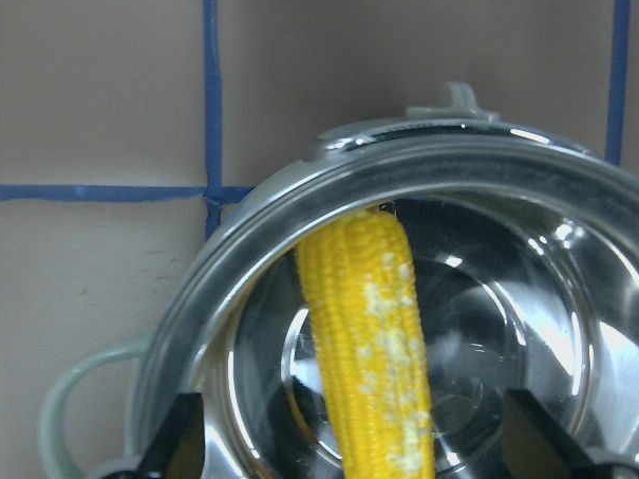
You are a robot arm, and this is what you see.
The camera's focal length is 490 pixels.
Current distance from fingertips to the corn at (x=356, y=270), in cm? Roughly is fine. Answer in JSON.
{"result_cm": 6}

